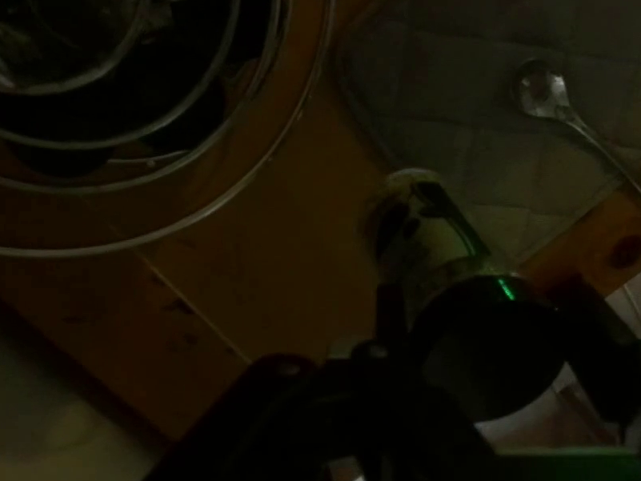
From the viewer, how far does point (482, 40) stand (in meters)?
0.354

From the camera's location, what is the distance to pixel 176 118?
0.738 feet

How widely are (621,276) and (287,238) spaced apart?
10.34 inches

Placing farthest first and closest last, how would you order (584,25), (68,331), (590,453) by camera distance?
1. (68,331)
2. (584,25)
3. (590,453)

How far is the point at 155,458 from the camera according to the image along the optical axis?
455 mm

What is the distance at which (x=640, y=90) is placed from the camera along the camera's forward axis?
0.378 metres

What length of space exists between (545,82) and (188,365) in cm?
30.3

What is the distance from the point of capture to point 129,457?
1.444 feet

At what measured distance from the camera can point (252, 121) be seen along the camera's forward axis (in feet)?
1.191

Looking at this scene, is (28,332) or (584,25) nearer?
(584,25)

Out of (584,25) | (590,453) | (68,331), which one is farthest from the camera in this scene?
(68,331)

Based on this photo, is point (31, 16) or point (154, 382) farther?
point (154, 382)

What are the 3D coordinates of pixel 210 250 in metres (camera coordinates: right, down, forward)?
(-0.070, 0.006, 0.391)

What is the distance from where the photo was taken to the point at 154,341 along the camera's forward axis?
410mm

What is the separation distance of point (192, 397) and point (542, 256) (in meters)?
0.274

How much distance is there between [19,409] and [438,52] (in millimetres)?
340

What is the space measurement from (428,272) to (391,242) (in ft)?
0.108

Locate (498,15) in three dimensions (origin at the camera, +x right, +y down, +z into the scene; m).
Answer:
(0.109, -0.137, 0.350)

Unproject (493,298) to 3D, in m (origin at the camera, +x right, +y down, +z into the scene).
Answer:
(0.044, 0.015, 0.147)

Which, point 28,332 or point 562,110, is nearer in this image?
point 562,110

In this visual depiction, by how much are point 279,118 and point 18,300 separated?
0.652ft

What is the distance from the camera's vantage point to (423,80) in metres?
0.359

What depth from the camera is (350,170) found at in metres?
0.381
